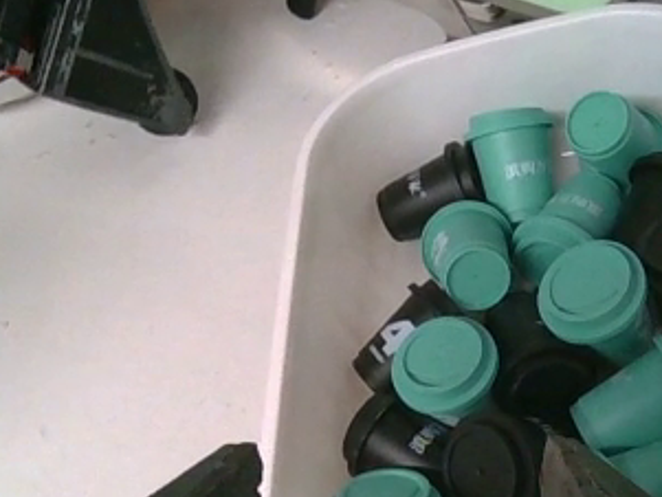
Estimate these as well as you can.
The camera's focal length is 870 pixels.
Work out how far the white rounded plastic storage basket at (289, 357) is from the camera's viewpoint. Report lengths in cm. It's about 27.9 cm away.
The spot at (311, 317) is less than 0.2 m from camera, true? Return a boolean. false
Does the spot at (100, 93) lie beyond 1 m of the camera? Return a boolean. false
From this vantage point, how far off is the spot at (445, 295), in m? Maybe 0.309 m.
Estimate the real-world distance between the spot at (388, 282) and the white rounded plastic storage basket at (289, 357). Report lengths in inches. Roughly 3.5 in.
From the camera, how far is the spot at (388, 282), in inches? I'd say 14.1 in.
